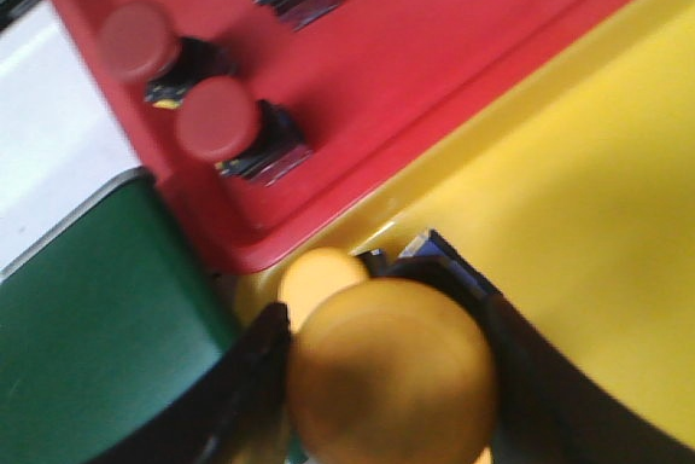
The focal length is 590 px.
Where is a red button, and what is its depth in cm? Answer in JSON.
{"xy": [218, 116], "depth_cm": 26.2}
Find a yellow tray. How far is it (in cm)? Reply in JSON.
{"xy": [607, 192], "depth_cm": 30.3}
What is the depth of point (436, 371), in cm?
9.4
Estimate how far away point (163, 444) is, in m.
0.069
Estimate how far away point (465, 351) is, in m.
0.096
